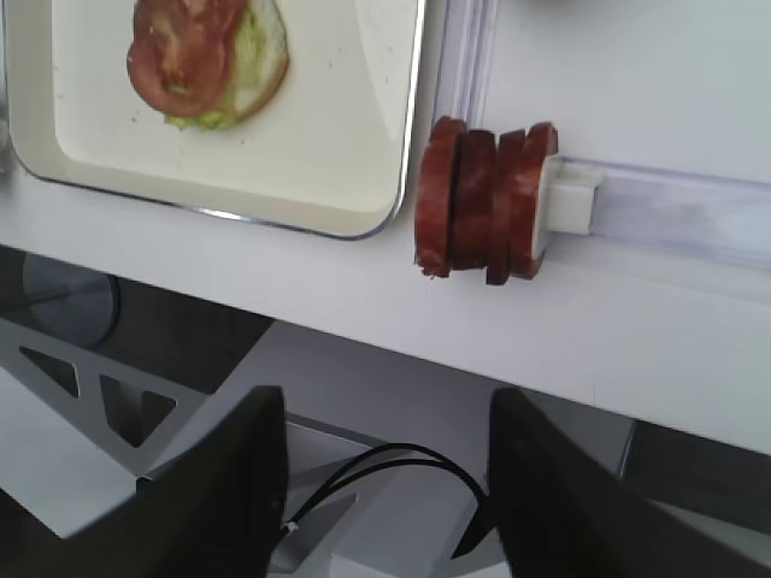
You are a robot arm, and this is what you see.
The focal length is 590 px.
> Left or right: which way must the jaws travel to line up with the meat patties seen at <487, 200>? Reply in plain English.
In this image, the meat patties seen at <487, 200> sits on the gripper's right.
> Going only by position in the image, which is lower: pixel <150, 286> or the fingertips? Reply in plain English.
The fingertips are lower in the image.
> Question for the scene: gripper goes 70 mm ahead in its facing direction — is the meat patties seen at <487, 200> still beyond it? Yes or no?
Yes.
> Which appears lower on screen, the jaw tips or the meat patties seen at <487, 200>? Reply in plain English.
In the image, the jaw tips appear lower than the meat patties seen at <487, 200>.
